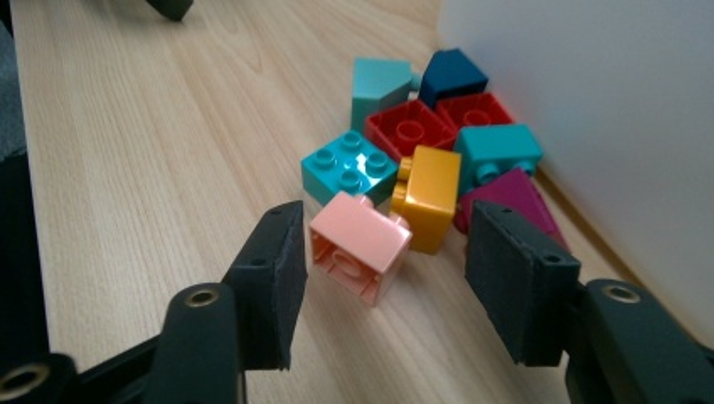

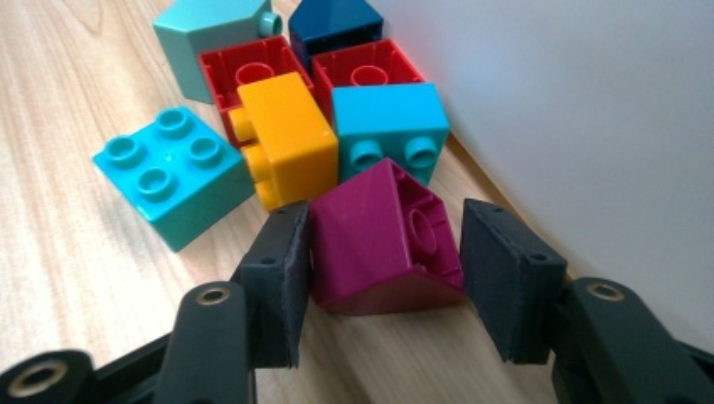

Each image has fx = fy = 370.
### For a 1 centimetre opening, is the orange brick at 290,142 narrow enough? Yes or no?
no

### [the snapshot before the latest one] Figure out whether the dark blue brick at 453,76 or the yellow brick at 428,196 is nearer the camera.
the yellow brick

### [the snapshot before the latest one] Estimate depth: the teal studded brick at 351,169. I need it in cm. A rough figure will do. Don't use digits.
fifteen centimetres

